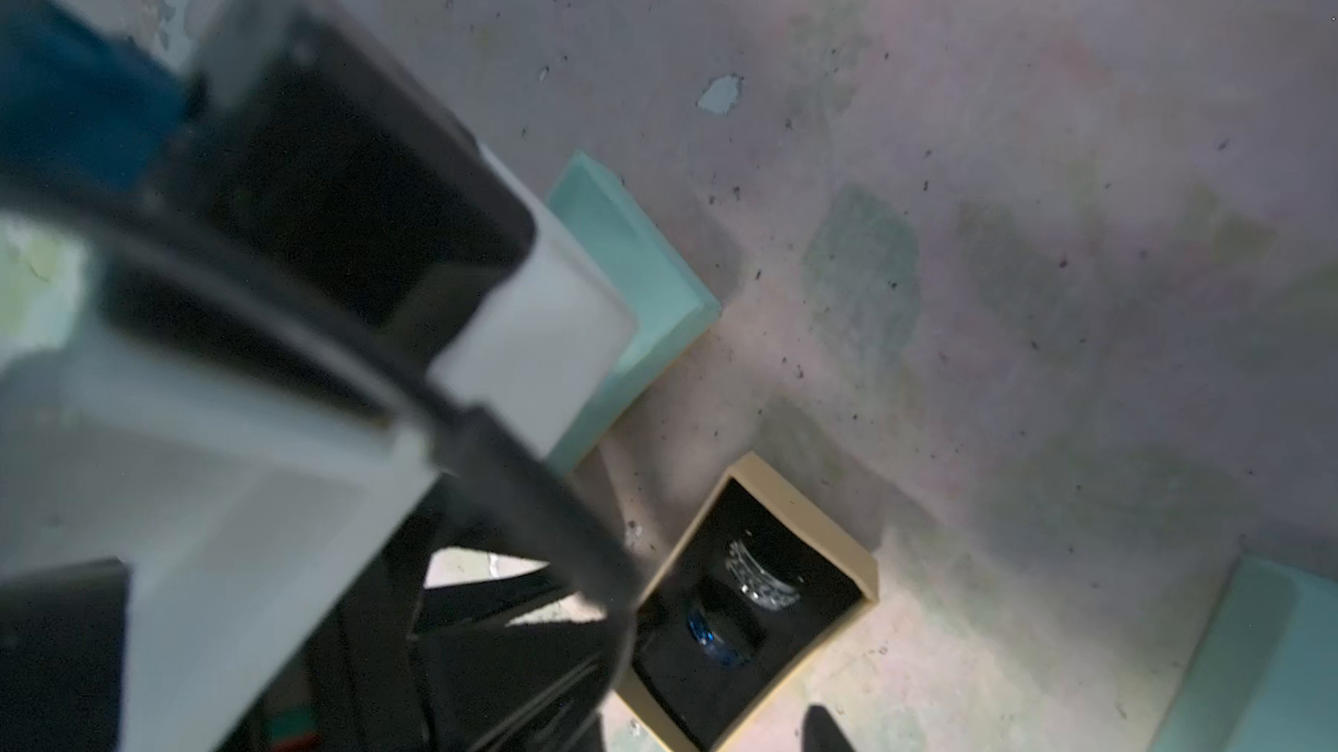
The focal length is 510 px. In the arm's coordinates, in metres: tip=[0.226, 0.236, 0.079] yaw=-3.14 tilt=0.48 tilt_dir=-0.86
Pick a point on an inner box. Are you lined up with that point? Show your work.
Inner box: at (734, 625)
Going straight down, the gripper lands at: (757, 597)
Error right in the picture ≈ -0.007 m
Error up in the picture ≈ -0.010 m
Picture right, in the arm's axes = (cos(yaw), sin(yaw)) = (cos(-3.14), sin(-3.14)) = (-1.000, -0.002)
Picture up, in the arm's axes = (-sin(yaw), cos(yaw)) = (0.002, -1.000)
Move = error right * picture right + error up * picture up = -0.007 * (-1.000, -0.002) + (-0.010) * (0.002, -1.000) = (0.007, 0.010) m
New position = tip + move = (0.226, 0.236) + (0.007, 0.010) = (0.233, 0.246) m
Length of the move = sqrt(0.007^2 + 0.010^2) = 0.012 m
Lined up (within 0.02 m)? 0.012 < 0.02, so yes
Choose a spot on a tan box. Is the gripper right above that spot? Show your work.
Tan box: at (803, 520)
Going straight down, the gripper lands at: (757, 597)
Error right in the picture ≈ 0.014 m
Error up in the picture ≈ 0.025 m
Picture right, in the arm's axes = (cos(yaw), sin(yaw)) = (cos(-3.14), sin(-3.14)) = (-1.000, -0.002)
Picture up, in the arm's axes = (-sin(yaw), cos(yaw)) = (0.002, -1.000)
Move = error right * picture right + error up * picture up = 0.014 * (-1.000, -0.002) + 0.025 * (0.002, -1.000) = (-0.014, -0.025) m
New position = tip + move = (0.226, 0.236) + (-0.014, -0.025) = (0.212, 0.211) m
Length of the move = sqrt((-0.014)^2 + (-0.025)^2) = 0.029 m
Lined up (within 0.02 m)? 0.029 >= 0.02, so no
